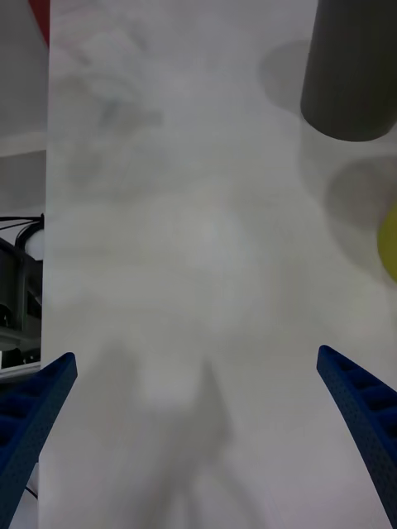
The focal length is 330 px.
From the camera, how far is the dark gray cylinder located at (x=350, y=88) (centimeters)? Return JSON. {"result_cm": 43.0}
